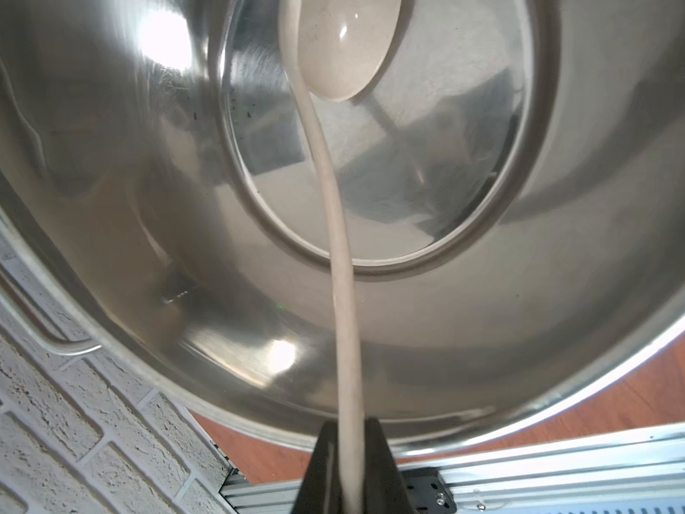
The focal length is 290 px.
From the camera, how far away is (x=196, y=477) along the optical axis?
49.9 cm

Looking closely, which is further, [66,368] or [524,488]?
[66,368]

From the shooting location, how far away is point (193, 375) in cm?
14.8

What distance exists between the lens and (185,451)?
1.642 ft

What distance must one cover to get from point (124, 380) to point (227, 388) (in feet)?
1.482

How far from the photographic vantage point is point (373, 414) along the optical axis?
0.401 ft

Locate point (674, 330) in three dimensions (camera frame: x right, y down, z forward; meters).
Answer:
(0.093, 0.019, 0.076)

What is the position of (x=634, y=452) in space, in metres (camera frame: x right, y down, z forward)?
(0.289, 0.181, 0.268)

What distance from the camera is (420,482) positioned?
355 millimetres

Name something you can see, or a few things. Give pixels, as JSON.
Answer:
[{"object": "cream ladle", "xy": [338, 249]}]

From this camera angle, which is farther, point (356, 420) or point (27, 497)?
point (27, 497)

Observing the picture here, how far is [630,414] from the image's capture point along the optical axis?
256mm

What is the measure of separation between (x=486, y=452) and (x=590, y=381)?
312mm

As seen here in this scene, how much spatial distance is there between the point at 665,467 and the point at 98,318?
479 millimetres

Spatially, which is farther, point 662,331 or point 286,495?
point 286,495

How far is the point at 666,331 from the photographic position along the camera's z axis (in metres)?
0.076

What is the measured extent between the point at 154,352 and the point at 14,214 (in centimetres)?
8.1

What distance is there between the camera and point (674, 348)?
0.225m
